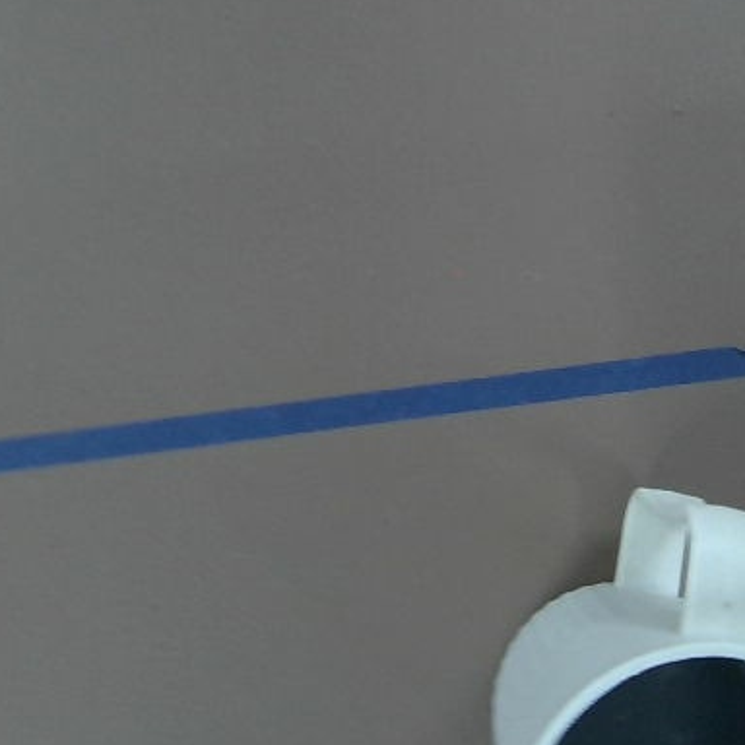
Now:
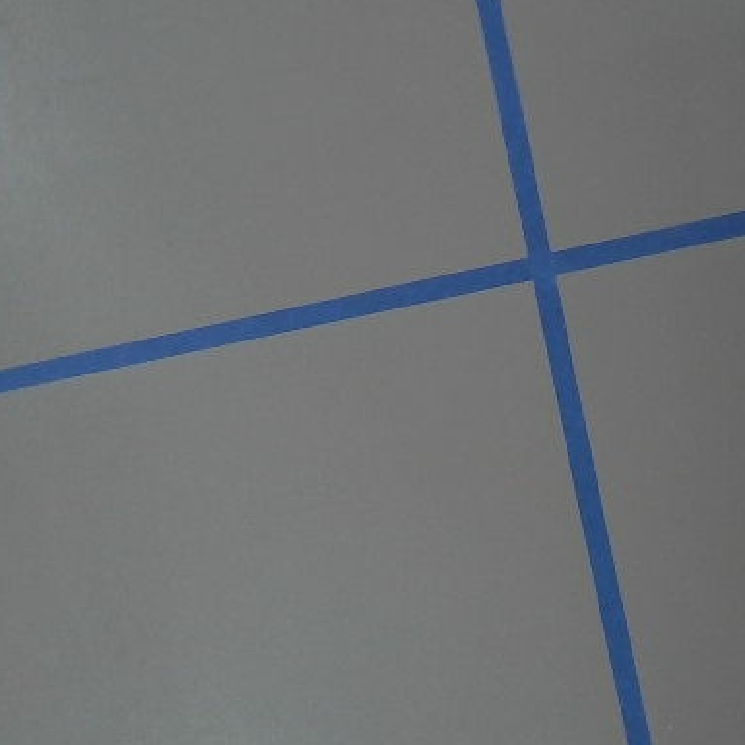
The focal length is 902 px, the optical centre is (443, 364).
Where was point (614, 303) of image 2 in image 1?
out of view
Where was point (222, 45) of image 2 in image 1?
out of view
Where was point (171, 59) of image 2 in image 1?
out of view
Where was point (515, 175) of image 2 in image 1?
out of view
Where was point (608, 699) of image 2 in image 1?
out of view
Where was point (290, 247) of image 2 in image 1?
out of view
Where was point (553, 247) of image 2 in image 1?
out of view
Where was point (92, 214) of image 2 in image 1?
out of view
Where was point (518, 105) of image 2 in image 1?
out of view
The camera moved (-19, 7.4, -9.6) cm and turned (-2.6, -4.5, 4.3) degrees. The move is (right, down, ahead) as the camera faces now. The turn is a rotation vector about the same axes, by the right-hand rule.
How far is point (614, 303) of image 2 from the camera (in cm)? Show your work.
In image 1: out of view, so can't triangulate
Depth by eye ≈ 38.6 cm
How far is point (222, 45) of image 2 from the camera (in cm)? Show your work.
In image 1: out of view, so can't triangulate
Depth by eye ≈ 40.1 cm
